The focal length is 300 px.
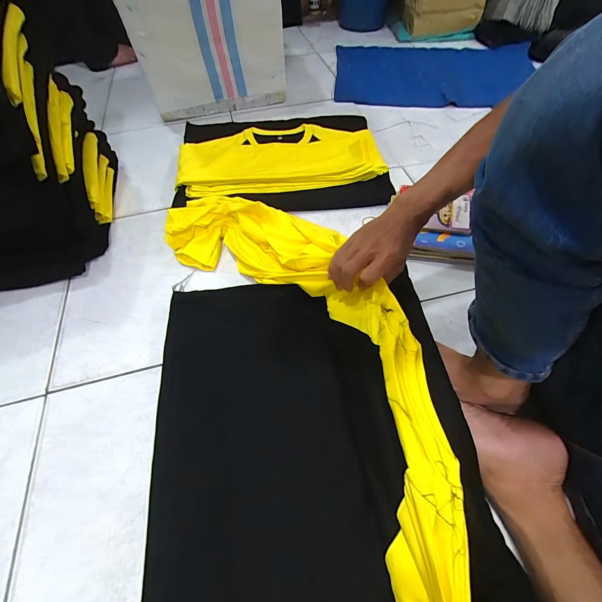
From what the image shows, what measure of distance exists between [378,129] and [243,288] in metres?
0.688

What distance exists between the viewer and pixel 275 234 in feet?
1.820

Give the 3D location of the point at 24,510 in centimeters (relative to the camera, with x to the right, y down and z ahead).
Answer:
(-37.4, 28.4, 40.2)

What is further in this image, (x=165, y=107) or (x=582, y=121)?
(x=165, y=107)

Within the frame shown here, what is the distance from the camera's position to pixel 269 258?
0.571m

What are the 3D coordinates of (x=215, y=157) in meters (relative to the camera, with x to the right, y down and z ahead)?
(-0.225, -0.376, 0.781)

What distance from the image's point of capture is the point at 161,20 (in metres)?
0.802

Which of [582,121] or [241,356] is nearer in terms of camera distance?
[582,121]

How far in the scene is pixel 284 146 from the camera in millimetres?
793

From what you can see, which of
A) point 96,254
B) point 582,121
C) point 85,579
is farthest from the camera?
point 96,254

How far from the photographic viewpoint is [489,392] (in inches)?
15.10

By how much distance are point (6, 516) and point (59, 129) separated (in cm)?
64.8

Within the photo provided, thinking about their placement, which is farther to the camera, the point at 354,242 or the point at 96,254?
the point at 96,254

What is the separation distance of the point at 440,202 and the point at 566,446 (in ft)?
1.107

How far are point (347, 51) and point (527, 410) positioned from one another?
1.413m

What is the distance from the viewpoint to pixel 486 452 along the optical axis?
0.376 metres

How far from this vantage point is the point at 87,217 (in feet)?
2.058

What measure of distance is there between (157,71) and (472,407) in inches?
45.03

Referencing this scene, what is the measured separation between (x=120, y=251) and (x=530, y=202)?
70.5cm

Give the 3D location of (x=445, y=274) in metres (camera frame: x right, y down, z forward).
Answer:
(0.284, -0.053, 0.582)

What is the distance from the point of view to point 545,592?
309mm

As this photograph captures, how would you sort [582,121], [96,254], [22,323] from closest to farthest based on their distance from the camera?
1. [582,121]
2. [22,323]
3. [96,254]

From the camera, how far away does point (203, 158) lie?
776mm
